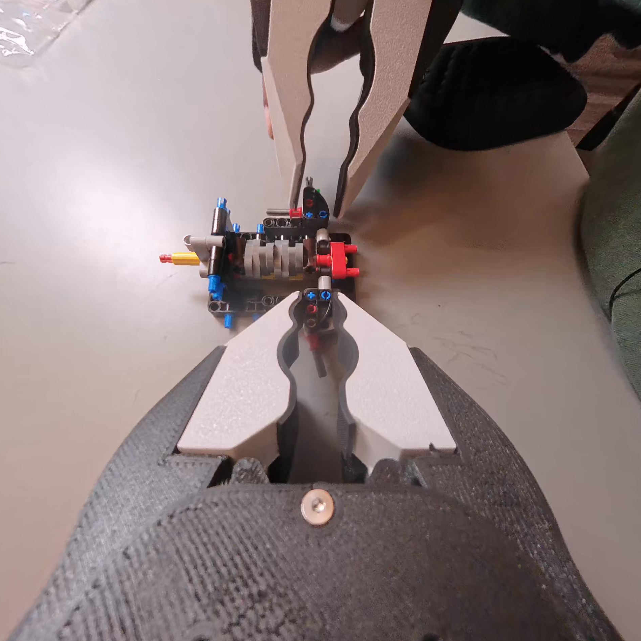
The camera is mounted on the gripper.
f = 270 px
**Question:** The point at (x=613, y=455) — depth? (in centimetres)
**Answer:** Close to 15.4 centimetres.

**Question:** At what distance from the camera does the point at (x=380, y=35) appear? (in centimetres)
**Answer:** I'd estimate 12.1 centimetres.

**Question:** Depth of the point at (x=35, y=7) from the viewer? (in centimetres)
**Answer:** I'd say 25.6 centimetres.

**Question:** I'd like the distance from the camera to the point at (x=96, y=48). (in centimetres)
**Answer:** Approximately 25.3 centimetres.

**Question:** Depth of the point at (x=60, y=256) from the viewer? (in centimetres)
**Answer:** Around 17.2 centimetres.

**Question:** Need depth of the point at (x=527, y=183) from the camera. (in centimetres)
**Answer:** The depth is 23.3 centimetres.

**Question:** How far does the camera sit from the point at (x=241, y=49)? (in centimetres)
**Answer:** Approximately 27.2 centimetres.

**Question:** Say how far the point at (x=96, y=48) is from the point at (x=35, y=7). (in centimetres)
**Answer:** They're about 7.2 centimetres apart.

